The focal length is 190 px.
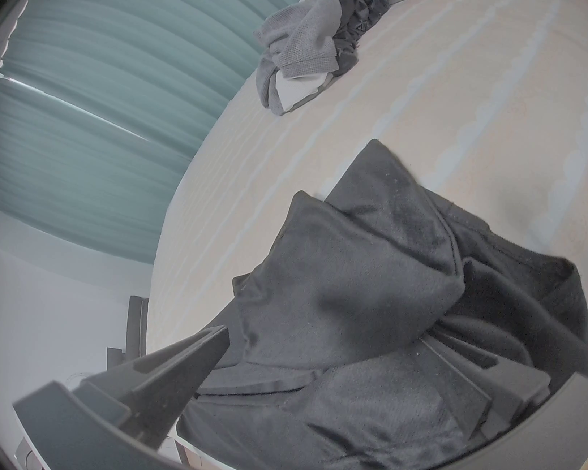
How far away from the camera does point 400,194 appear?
0.368ft

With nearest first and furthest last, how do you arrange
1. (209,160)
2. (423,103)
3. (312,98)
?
(423,103)
(312,98)
(209,160)

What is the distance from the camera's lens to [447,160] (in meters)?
0.10

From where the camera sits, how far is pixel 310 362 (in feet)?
0.38

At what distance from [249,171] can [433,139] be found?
0.28 meters

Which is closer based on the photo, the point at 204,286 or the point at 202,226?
the point at 204,286

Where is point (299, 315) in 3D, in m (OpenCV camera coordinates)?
(0.003, 0.063, 0.140)

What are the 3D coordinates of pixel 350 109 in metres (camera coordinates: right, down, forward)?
(0.064, -0.147, 0.187)

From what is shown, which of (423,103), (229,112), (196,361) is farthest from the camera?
(229,112)

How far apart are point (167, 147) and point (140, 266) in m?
1.63

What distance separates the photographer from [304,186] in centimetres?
20.4

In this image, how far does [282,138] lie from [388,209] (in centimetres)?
22.7

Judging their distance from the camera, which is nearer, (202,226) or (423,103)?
(423,103)

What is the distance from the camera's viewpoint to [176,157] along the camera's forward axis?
54.61 inches

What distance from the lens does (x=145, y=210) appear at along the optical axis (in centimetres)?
162.0

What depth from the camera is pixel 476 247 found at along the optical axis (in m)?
0.07

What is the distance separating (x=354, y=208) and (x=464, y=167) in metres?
0.09

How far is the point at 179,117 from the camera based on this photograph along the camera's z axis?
3.824 ft

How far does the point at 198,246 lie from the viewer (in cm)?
41.5

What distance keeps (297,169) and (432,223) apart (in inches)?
6.60

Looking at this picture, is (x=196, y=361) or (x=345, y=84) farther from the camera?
(x=345, y=84)

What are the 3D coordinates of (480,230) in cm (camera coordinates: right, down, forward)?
(10.5, -0.3, 7.6)

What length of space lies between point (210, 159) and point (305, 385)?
74.6 centimetres
